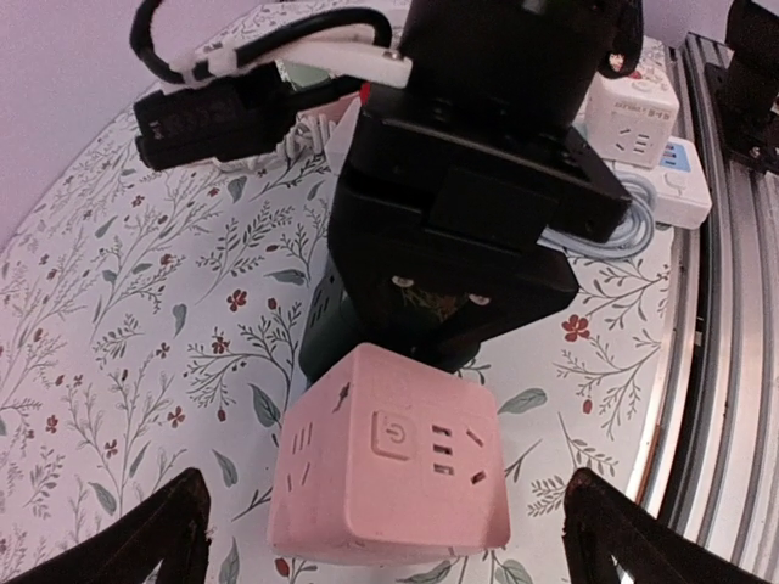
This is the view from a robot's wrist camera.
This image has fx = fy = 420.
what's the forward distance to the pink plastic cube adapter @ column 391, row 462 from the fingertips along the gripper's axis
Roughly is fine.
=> Still 1cm.
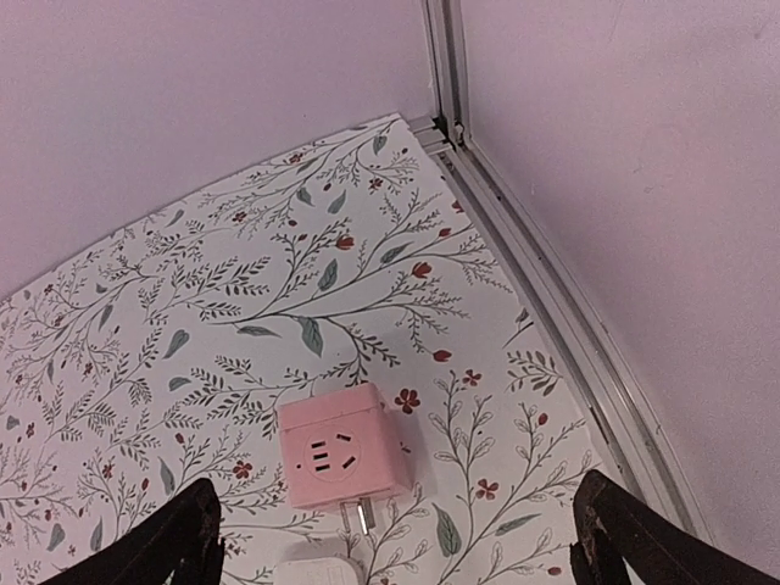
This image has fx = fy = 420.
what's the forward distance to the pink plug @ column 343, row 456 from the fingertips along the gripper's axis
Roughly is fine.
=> Still 8cm.
